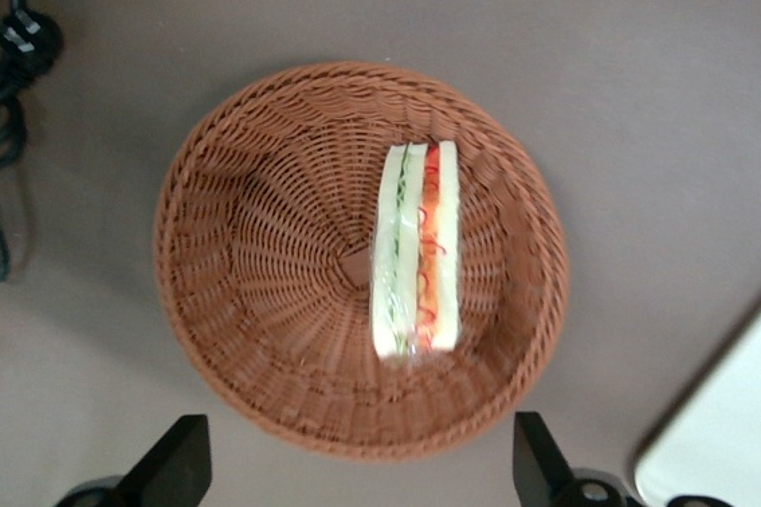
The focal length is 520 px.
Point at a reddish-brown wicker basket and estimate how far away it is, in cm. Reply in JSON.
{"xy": [247, 258], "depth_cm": 40.8}
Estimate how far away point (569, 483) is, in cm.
11.1
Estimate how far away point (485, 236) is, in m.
0.380
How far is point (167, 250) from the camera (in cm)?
36.8
